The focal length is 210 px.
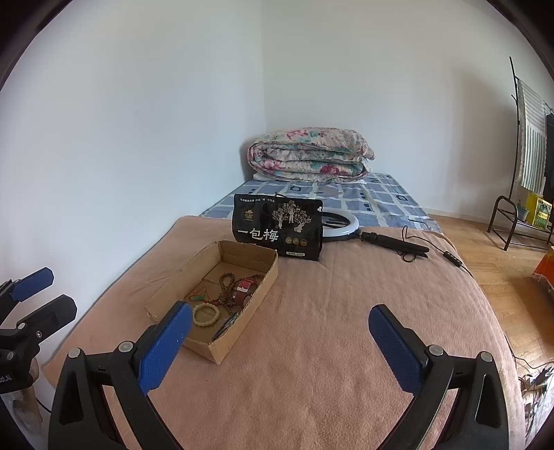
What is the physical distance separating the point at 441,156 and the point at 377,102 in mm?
709

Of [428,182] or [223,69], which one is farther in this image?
[428,182]

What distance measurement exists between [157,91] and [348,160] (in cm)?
101.9

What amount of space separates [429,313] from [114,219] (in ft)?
2.619

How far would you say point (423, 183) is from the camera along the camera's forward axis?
4.785 feet

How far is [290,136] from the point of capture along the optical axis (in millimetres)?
1117

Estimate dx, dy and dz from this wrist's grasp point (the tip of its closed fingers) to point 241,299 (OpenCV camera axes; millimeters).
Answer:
(-65, 67, 231)

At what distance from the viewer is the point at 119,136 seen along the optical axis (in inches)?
16.33

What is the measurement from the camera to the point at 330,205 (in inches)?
35.23

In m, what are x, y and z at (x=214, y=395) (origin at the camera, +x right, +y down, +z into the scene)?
(-0.093, 0.226, 0.241)

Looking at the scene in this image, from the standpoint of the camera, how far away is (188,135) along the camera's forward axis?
0.714m

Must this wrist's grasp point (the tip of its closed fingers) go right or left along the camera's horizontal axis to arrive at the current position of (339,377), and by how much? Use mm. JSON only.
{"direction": "right", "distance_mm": 90}

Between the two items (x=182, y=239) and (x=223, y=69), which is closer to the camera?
(x=182, y=239)

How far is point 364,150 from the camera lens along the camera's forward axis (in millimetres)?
1045

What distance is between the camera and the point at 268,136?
114.7cm

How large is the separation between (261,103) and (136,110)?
1214 millimetres

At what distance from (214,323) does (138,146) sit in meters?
0.550

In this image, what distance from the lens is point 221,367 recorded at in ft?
0.932

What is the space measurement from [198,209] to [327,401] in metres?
0.848

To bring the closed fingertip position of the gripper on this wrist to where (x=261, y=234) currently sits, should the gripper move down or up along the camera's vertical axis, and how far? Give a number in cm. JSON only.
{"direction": "up", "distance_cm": 5.1}

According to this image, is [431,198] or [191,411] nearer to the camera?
[191,411]

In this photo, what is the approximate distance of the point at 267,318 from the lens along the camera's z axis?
0.374 meters

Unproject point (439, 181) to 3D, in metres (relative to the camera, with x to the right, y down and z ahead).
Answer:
(1.389, -0.506, 1.397)

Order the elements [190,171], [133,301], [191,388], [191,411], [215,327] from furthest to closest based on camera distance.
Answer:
[190,171], [133,301], [215,327], [191,388], [191,411]

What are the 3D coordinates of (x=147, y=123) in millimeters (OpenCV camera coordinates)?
(-413, -368, 503)

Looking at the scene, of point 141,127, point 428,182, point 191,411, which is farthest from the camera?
point 428,182

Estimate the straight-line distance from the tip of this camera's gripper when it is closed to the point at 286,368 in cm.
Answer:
22.1
